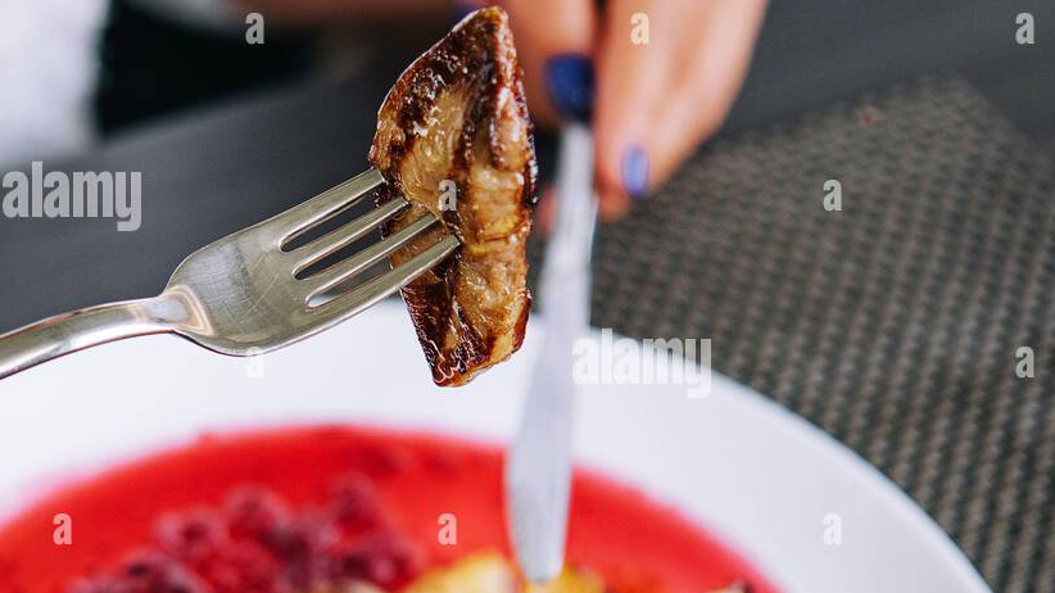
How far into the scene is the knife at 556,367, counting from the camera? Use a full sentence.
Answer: The range from the camera to the knife at 556,367 is 0.504 m.
